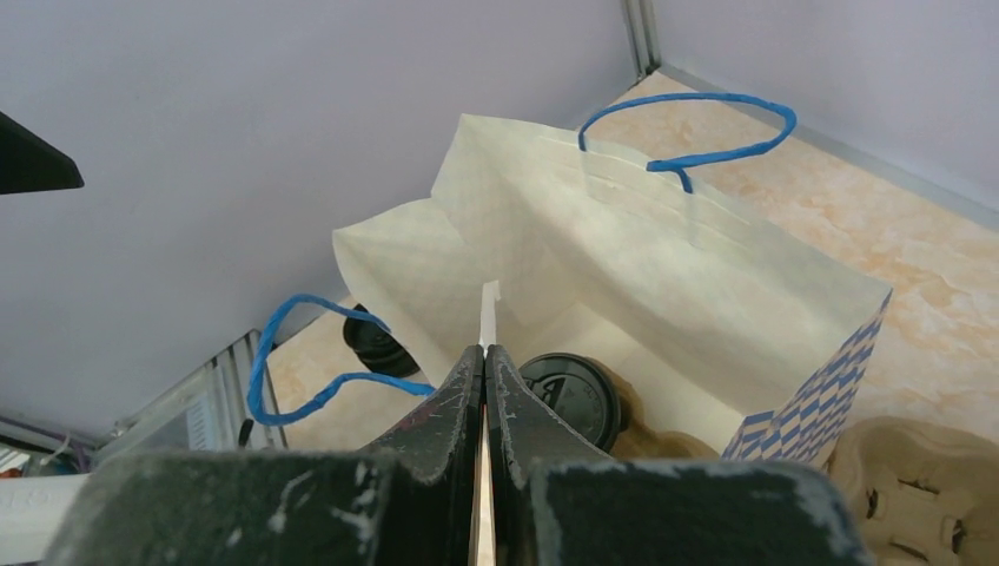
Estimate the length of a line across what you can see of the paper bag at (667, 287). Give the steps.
Physical size ≈ 27.6 cm
Edges: (350, 289), (889, 287)
Size in pixels = √((889 - 350)² + (289 - 287)²) = 539 px
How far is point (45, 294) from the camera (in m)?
0.59
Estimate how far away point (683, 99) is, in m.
0.68
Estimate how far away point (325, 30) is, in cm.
56.9
